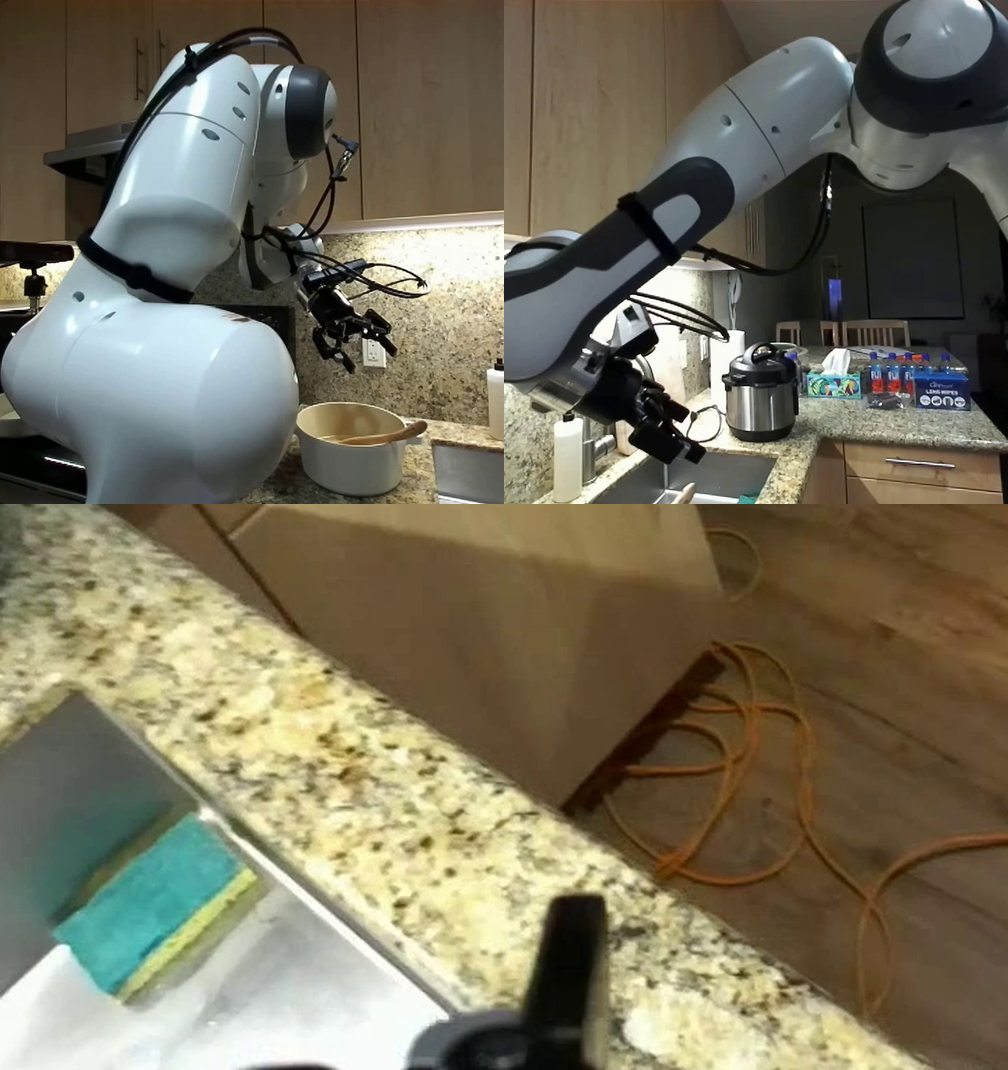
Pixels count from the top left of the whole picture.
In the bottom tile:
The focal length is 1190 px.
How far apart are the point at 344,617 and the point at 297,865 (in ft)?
1.94

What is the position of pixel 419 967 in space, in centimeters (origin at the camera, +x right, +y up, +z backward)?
(-3.6, -8.1, -55.1)

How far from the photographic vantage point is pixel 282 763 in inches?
25.37

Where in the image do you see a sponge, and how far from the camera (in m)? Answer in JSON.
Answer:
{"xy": [161, 907], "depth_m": 0.813}

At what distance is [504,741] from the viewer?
1404 millimetres

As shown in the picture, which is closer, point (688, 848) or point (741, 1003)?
point (741, 1003)

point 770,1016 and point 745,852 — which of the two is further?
point 745,852

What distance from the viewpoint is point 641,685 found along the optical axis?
4.978ft

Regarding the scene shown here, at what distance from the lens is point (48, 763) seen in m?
0.78

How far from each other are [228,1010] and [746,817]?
88.1cm

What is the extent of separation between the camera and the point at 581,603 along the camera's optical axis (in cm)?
136.4

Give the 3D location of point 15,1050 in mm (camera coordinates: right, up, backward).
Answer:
(-302, -168, -814)

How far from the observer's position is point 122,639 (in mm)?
748

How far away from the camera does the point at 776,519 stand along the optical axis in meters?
1.75

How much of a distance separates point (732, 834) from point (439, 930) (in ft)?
3.32

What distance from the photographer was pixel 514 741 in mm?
1412

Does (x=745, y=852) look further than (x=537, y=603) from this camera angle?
Yes

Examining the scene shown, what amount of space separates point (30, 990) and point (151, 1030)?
96 millimetres
